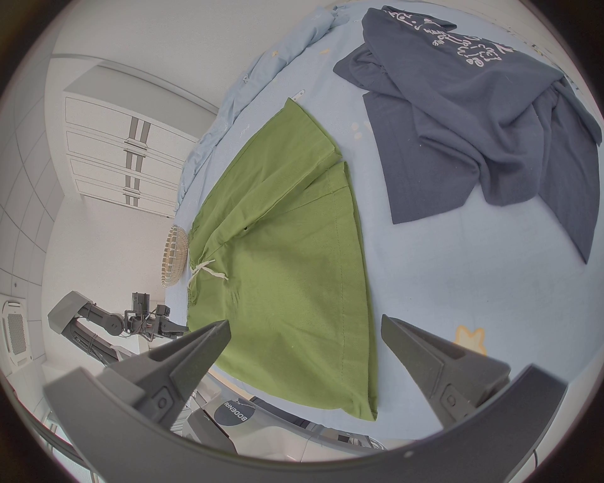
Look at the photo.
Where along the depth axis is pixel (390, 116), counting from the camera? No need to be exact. 0.14 metres.
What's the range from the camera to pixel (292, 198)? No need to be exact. 0.20 metres.
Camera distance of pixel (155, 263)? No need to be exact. 2.42 metres.
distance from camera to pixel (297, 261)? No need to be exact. 0.18 metres.
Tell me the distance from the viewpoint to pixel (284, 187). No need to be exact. 0.21 metres.
